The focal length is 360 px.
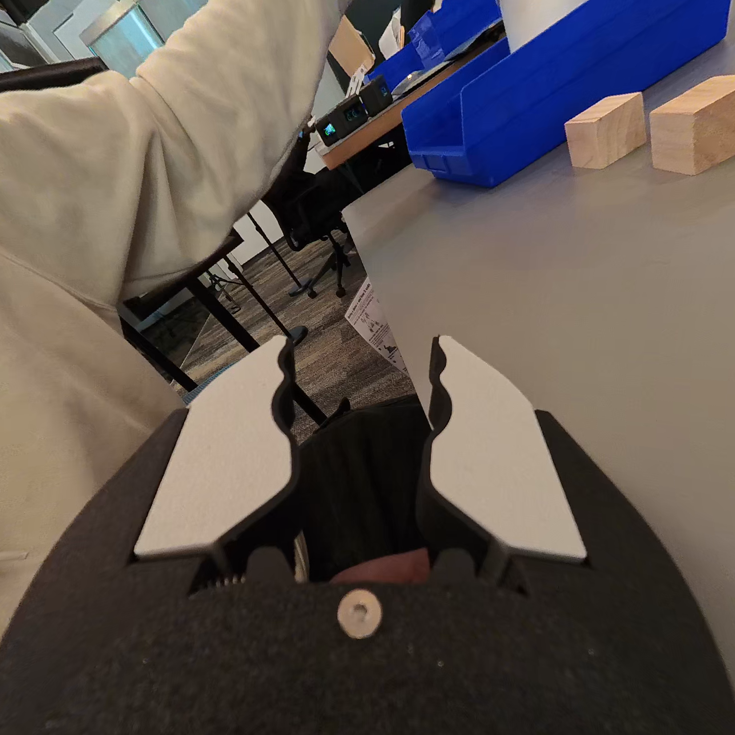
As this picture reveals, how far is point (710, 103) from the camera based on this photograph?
21.1 centimetres

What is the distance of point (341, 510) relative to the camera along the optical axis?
14.67 inches

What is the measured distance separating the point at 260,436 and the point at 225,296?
474.0 centimetres

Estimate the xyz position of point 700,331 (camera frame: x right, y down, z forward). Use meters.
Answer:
(0.143, -0.015, 0.155)

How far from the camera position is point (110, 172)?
11.82 inches

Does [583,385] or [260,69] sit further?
[260,69]

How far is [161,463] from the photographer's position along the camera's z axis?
7.5cm

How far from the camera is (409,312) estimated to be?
0.295m

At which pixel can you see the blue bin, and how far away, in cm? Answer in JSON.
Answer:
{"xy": [584, 91], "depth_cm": 36.0}

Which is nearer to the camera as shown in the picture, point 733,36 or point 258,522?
point 258,522

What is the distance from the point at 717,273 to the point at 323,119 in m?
0.901

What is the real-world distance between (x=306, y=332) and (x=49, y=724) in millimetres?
2324

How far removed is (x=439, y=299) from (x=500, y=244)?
0.074m

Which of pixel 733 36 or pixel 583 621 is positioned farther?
pixel 733 36

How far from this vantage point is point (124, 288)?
36.2cm

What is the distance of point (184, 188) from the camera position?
352 mm

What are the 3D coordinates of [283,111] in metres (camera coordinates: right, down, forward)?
(-0.089, -0.267, 0.371)

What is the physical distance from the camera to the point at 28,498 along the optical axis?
7.77 inches
